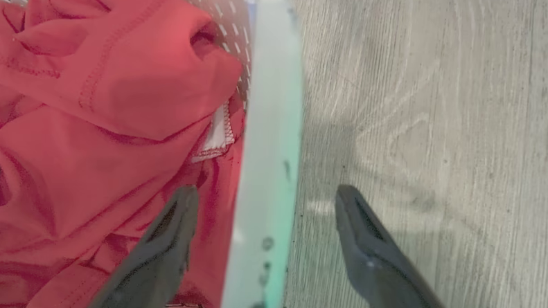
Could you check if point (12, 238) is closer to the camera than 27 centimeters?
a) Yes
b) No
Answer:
a)
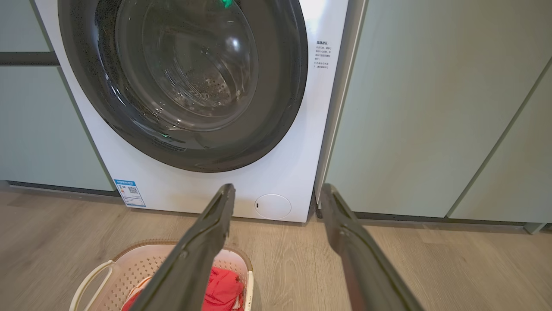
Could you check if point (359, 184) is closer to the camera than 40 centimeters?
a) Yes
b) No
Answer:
b)
